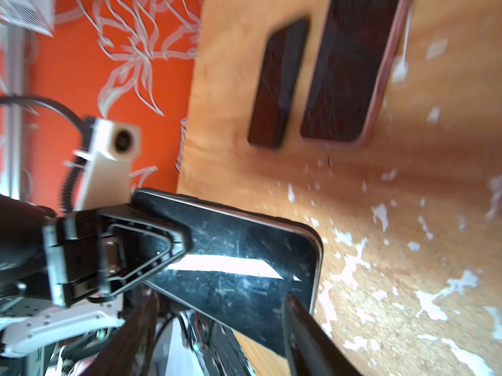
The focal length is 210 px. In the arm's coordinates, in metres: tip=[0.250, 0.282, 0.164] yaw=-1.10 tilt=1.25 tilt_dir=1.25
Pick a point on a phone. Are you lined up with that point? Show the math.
Phone: pixel (364, 24)
Going straight down, the gripper lands at: (394, 280)
Gap right in the image ≈ 0.023 m (measured in the arm's xy plane; from this camera angle, the point appears left of the landing spot)
Gap up in the image ≈ 0.193 m
Image right, in the arm's axes = (cos(yaw), sin(yaw)) = (cos(-1.10), sin(-1.10)) = (0.454, -0.891)
Image up, in the arm's axes = (-sin(yaw), cos(yaw)) = (0.891, 0.454)
Move = gap right × image right + gap up × image up = 0.023 × (0.454, -0.891) + 0.193 × (0.891, 0.454) = (0.182, 0.067) m
Goal = tip + move = (0.250, 0.282) + (0.182, 0.067) = (0.432, 0.349) m
Length of the move = √(0.182² + 0.067²) = 0.194 m
Lined up (within 0.02 m)? 0.194 ≥ 0.02, so no
